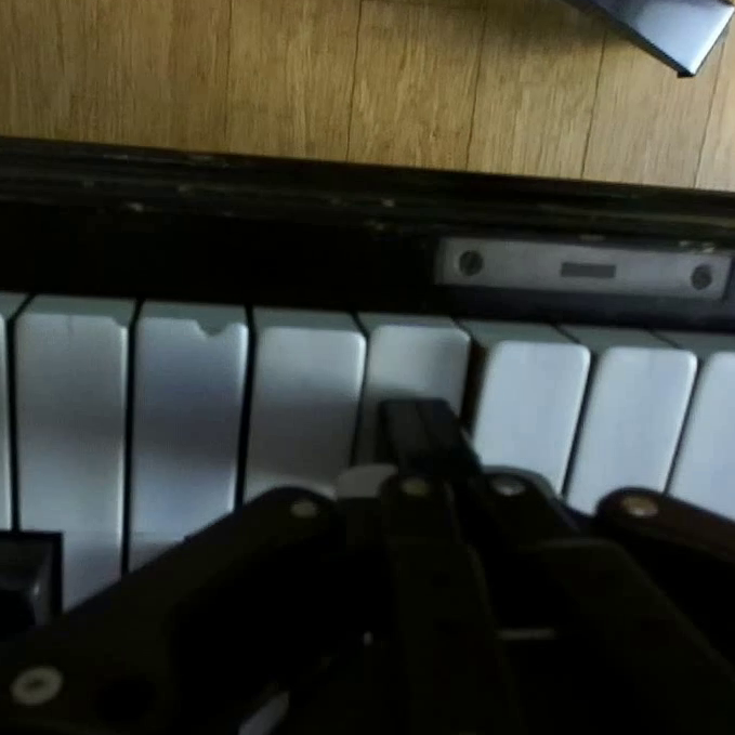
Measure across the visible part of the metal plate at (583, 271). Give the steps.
True span: about 6.9 cm
Opposite edges: (438, 260), (727, 278)
Apparent span = sqrt((727 - 438)^2 + (278 - 260)^2) = 290 px
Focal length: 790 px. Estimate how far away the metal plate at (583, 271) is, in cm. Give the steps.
Distance from the camera = focal length * true span / apparent span = 790 * 6.9 / 290 = 18.8 cm
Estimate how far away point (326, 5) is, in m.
0.838
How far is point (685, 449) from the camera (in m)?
0.174
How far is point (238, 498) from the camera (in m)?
0.170
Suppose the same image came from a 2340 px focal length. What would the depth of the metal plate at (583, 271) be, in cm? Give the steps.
Distance from the camera = focal length * true span / apparent span = 2340 * 6.9 / 290 = 55.7 cm
